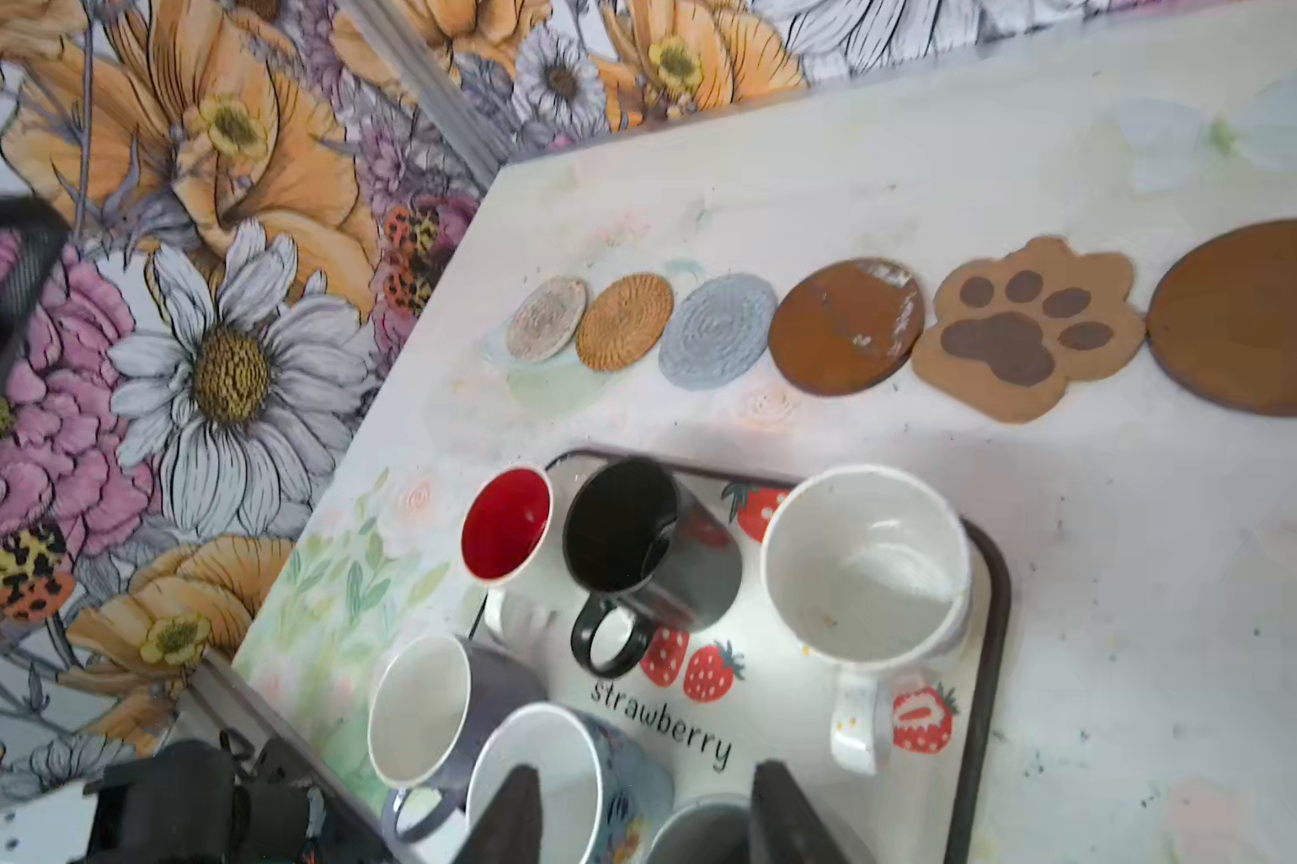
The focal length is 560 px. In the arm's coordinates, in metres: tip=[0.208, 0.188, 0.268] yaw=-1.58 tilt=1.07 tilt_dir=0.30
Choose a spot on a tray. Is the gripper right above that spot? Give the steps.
Tray: at (905, 811)
Where the gripper would land: (883, 809)
Error right in the picture: about 0.011 m
Error up in the picture: about -0.001 m
Picture right, in the arm's axes = (cos(yaw), sin(yaw)) = (cos(-1.58), sin(-1.58)) = (-0.009, -1.000)
Picture up, in the arm's axes = (-sin(yaw), cos(yaw)) = (1.000, -0.009)
Move = error right * picture right + error up * picture up = 0.011 * (-0.009, -1.000) + (-0.001) * (1.000, -0.009) = (-0.001, -0.011) m
Target = tip + move = (0.208, 0.188) + (-0.001, -0.011) = (0.207, 0.177) m
Distance to move = sqrt((-0.001)^2 + (-0.011)^2) = 0.011 m
Lined up (within 0.02 m)? 0.011 < 0.02, so yes
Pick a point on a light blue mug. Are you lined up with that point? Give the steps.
Light blue mug: at (607, 790)
Where the gripper would land: (883, 809)
Error right in the picture: about -0.104 m
Error up in the picture: about 0.008 m
Picture right, in the arm's axes = (cos(yaw), sin(yaw)) = (cos(-1.58), sin(-1.58)) = (-0.009, -1.000)
Picture up, in the arm's axes = (-sin(yaw), cos(yaw)) = (1.000, -0.009)
Move = error right * picture right + error up * picture up = -0.104 * (-0.009, -1.000) + 0.008 * (1.000, -0.009) = (0.009, 0.104) m
Target = tip + move = (0.208, 0.188) + (0.009, 0.104) = (0.217, 0.292) m
Distance to move = sqrt(0.009^2 + 0.104^2) = 0.104 m
Lined up (within 0.02 m)? 0.104 >= 0.02, so no
